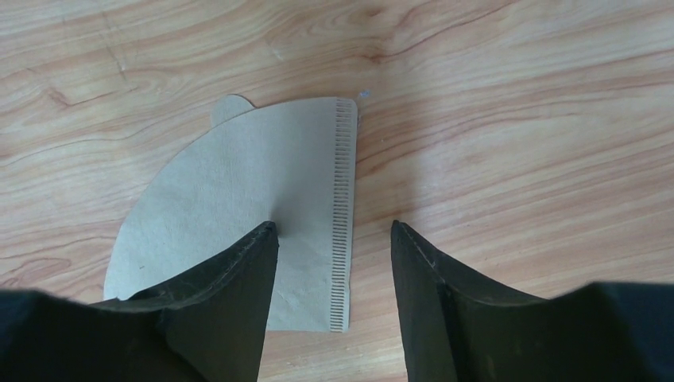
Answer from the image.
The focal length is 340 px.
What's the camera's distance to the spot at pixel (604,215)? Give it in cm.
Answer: 14.8 centimeters
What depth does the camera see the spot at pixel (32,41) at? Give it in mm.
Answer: 125 millimeters
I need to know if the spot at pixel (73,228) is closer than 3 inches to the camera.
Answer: No
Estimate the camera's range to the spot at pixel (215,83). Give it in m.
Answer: 0.130 meters
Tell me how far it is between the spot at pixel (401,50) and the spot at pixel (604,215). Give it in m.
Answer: 0.115 meters
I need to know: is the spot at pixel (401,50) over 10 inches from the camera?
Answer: No
